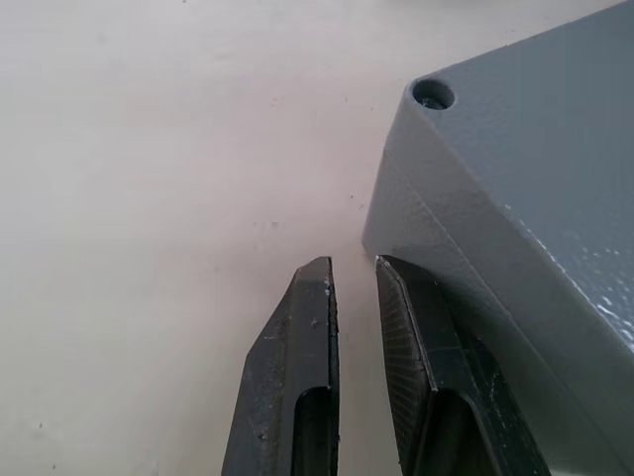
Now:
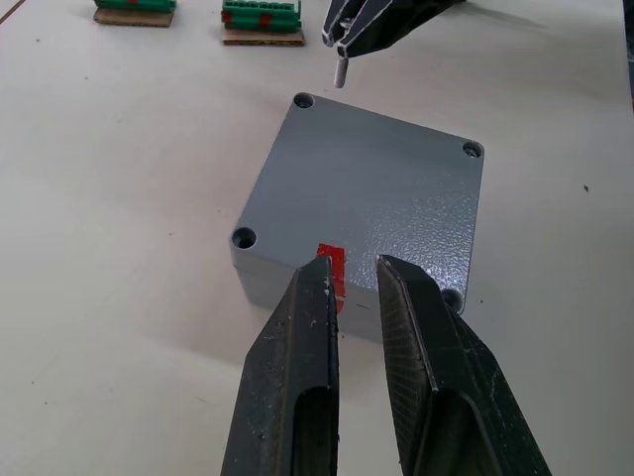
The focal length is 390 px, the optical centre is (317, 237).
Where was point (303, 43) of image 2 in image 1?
out of view
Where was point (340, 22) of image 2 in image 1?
out of view
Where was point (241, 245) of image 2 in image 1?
moved
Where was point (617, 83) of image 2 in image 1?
out of view
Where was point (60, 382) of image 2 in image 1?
[70, 430]
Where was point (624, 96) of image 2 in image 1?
out of view
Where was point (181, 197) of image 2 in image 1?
[287, 165]
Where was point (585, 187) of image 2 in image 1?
out of view
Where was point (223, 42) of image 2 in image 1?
out of view
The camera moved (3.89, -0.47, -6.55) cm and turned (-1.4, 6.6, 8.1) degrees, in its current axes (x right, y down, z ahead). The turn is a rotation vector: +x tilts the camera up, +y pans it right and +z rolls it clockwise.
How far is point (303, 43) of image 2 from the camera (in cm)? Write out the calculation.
Same point in image 1: out of view, so can't triangulate
Estimated depth ≈ 24.5 cm
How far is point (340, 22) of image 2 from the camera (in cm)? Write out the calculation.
Same point in image 1: out of view, so can't triangulate
Estimated depth ≈ 11.9 cm
